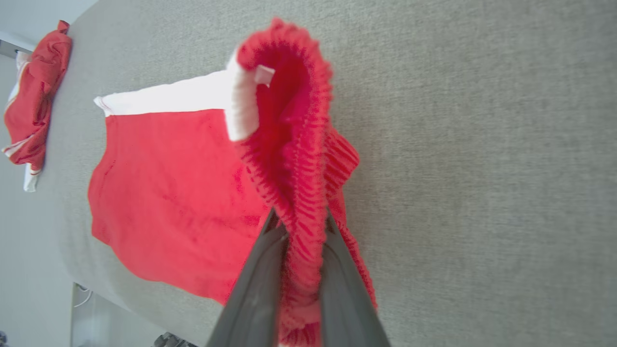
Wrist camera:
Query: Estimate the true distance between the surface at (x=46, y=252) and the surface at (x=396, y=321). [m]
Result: 0.550 m
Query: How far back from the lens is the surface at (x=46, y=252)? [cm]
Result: 37.4 cm
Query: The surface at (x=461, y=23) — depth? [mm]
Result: 117 mm
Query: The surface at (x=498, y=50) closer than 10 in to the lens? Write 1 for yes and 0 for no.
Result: 1
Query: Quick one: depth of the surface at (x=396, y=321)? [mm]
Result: 127 mm
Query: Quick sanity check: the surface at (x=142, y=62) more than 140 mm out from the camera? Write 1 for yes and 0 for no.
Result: 1
